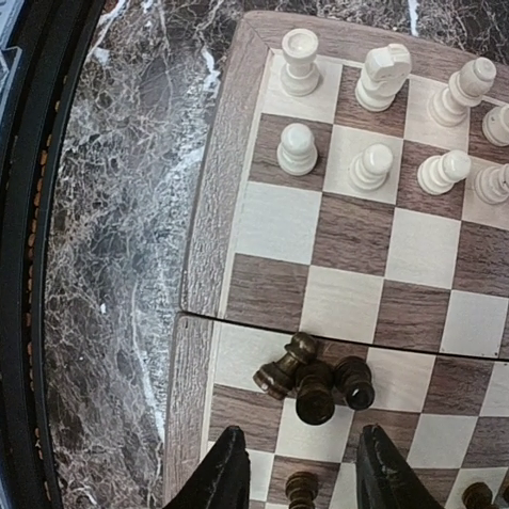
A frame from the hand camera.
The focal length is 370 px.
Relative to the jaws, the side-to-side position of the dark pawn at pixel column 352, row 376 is 1.8 cm right.
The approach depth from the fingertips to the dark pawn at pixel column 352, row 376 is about 3.6 cm.
